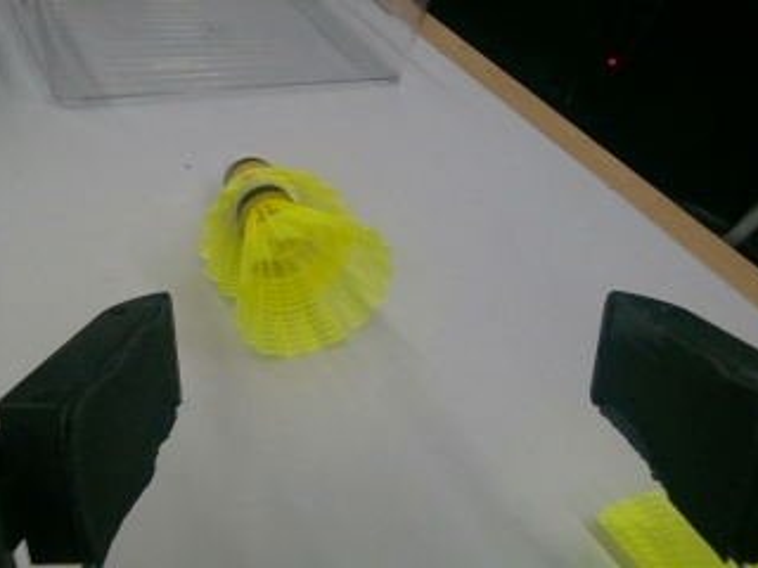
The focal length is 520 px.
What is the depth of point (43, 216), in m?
0.227
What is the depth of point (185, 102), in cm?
31.2
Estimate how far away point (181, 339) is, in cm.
20.5
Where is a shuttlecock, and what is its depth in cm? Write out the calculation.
Pixel: (297, 259)
Opposite edges: (218, 194), (353, 329)
Size in pixels = sqrt((353 - 218)^2 + (329 - 194)^2) = 191 px
True size ≈ 8.2 cm
Depth = focal length * true size / size in pixels = 520 * 8.2 / 191 = 22.3 cm
